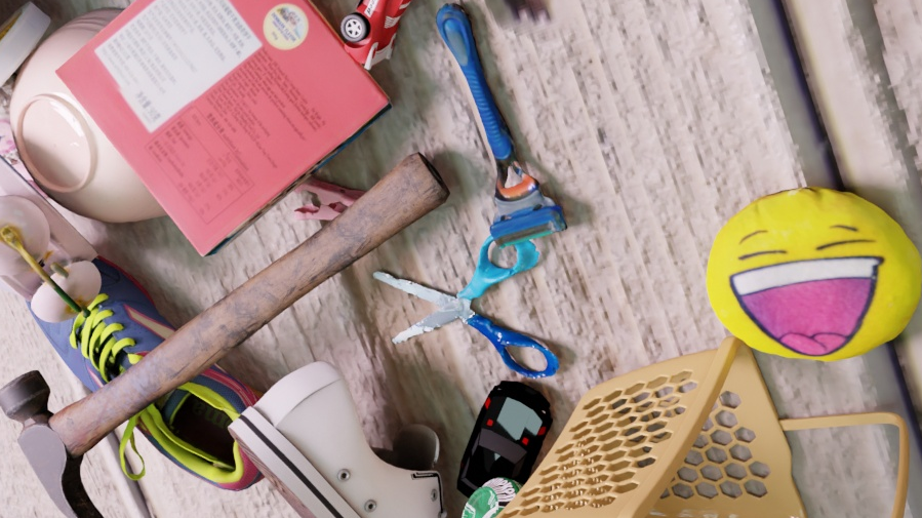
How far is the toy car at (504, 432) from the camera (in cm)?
58.3
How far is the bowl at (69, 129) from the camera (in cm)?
63.8
